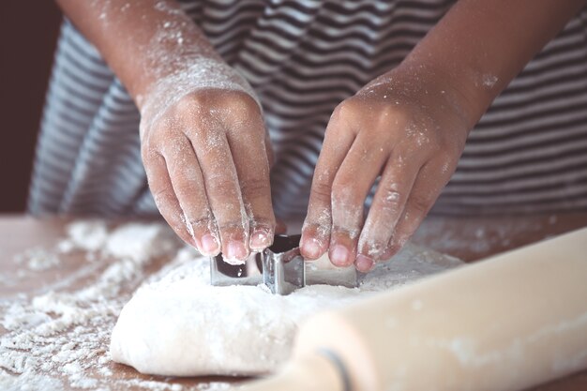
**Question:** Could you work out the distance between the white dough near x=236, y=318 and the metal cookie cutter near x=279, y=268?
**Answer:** roughly 0.040m

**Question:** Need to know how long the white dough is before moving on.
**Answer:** roughly 0.171m

